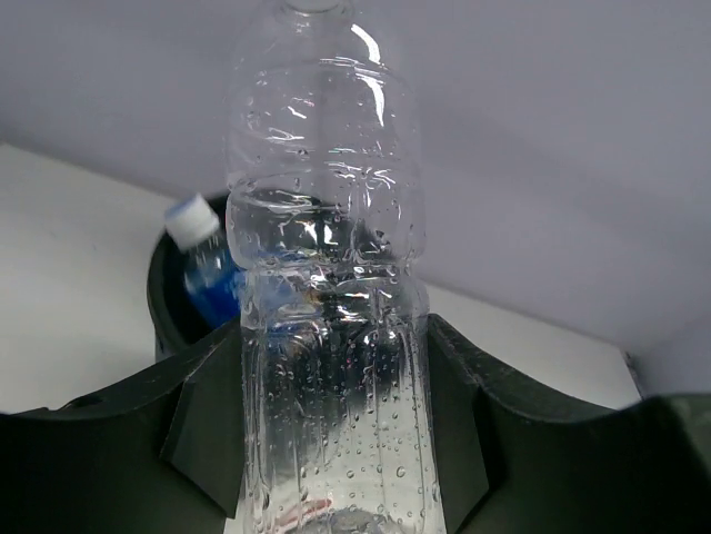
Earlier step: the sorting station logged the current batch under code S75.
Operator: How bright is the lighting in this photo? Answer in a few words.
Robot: Fairly dim, with muted light
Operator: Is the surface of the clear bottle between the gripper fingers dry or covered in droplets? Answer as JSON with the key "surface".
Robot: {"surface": "covered in droplets"}
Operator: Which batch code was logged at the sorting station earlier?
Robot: The batch code logged earlier was S75.
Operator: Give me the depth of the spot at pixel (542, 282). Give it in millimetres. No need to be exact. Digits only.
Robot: 734
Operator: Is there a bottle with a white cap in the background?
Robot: Yes, there is a bottle with a white cap in the background.
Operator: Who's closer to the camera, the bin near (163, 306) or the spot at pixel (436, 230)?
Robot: bin near (163, 306)
